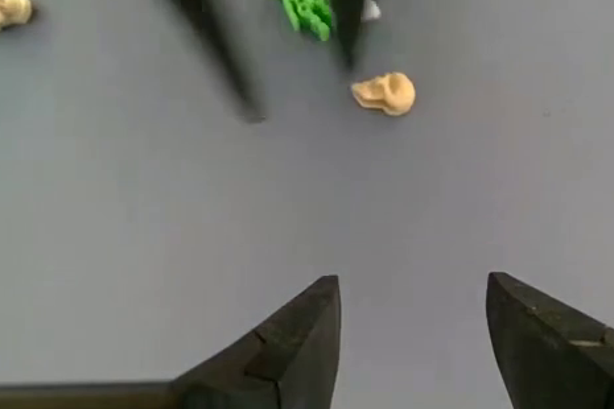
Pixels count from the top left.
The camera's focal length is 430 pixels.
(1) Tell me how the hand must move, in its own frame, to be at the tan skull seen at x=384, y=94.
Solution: left: 0.4 centimetres; up: 4.6 centimetres; forward: 8.1 centimetres
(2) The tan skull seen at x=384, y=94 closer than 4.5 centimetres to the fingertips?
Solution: no
